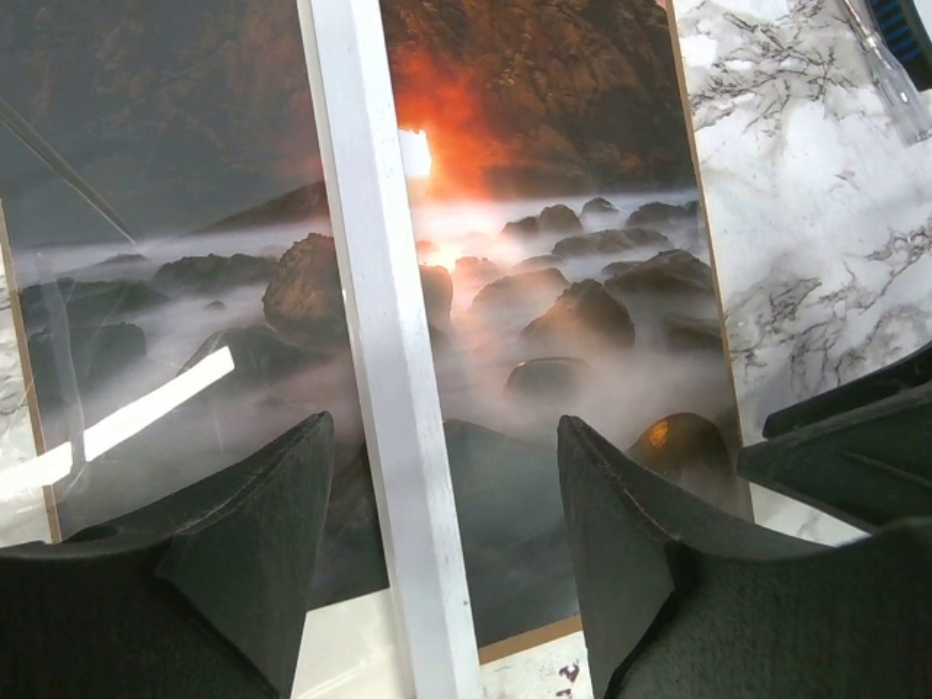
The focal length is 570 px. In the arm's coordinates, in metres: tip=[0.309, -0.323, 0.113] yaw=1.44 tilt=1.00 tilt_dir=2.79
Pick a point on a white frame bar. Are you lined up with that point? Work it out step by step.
White frame bar: at (344, 35)
Going straight down, the gripper lands at: (383, 420)
Offset right in the image ≈ -0.020 m
Offset up in the image ≈ 0.161 m
Image right, in the arm's axes = (cos(yaw), sin(yaw)) = (cos(1.44), sin(1.44)) = (0.130, 0.991)
Image up, in the arm's axes = (-sin(yaw), cos(yaw)) = (-0.991, 0.130)
Move = offset right · image right + offset up · image up = -0.020 · (0.130, 0.991) + 0.161 · (-0.991, 0.130) = (-0.162, 0.001) m
New position = tip + move = (0.309, -0.323) + (-0.162, 0.001) = (0.147, -0.322) m
Length of the move = √((-0.162)² + 0.001²) = 0.162 m
Lined up (within 0.02 m)? 0.162 ≥ 0.02, so no
